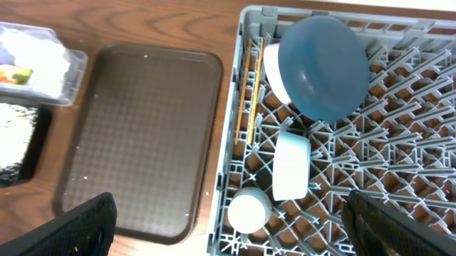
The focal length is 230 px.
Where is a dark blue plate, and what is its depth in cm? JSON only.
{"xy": [324, 67], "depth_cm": 37.0}
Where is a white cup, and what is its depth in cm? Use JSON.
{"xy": [249, 212], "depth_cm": 36.0}
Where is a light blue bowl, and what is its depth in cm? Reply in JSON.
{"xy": [291, 167], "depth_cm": 35.1}
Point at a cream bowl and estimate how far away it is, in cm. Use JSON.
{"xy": [274, 75], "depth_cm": 39.3}
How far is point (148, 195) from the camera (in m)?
0.47
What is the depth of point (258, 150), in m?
0.47
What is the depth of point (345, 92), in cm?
38.7
